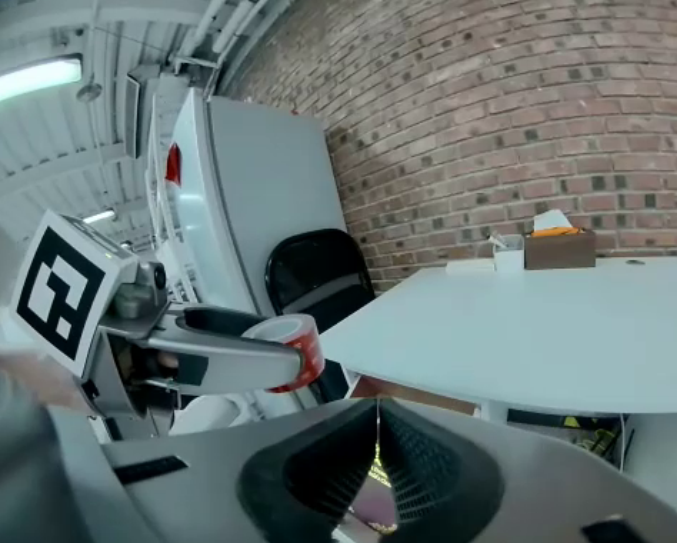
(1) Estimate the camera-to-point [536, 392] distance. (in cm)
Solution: 15.0 cm
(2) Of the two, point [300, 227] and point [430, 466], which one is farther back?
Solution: Point [300, 227]
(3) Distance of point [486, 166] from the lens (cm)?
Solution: 58.0 cm
